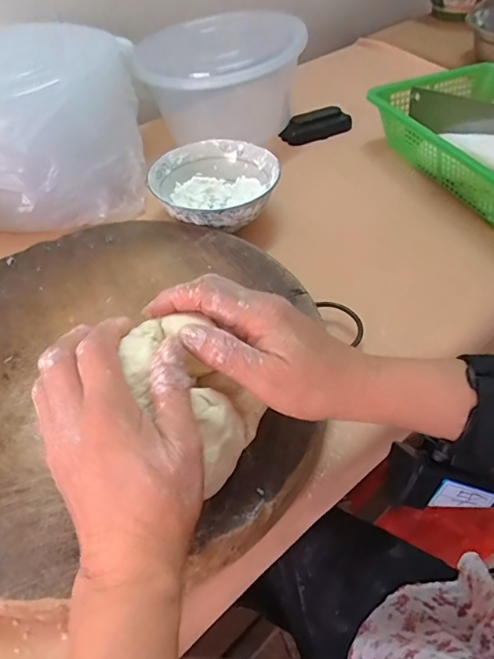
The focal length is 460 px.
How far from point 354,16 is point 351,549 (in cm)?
139.4

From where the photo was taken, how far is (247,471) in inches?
12.25

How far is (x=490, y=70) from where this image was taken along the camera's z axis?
0.653 metres

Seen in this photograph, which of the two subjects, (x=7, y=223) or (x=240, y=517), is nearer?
(x=240, y=517)

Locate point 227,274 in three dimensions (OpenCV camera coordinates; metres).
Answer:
(-0.019, -0.053, 0.443)

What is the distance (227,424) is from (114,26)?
76.3cm

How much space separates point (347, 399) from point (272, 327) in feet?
0.192

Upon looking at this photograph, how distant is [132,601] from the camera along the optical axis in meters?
0.193

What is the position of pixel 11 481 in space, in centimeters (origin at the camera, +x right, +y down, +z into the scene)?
(-16.0, 10.3, 31.2)

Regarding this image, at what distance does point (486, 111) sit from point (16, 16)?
2.312 ft

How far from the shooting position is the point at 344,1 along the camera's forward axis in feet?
4.124

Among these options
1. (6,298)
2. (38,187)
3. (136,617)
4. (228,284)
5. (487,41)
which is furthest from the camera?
(487,41)

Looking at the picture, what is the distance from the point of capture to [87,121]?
0.515m

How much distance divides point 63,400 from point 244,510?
137 mm

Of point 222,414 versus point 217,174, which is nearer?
point 222,414

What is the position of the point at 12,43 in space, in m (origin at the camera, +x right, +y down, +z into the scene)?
(-0.251, -0.306, 0.491)

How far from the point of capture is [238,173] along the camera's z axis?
574 millimetres

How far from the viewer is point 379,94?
2.039ft

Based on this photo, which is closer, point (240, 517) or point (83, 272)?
point (240, 517)

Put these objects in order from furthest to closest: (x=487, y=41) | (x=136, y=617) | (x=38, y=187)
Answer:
1. (x=487, y=41)
2. (x=38, y=187)
3. (x=136, y=617)

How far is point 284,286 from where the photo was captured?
16.75 inches

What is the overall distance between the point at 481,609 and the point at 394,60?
2.968 ft

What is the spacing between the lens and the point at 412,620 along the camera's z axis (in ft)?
1.306
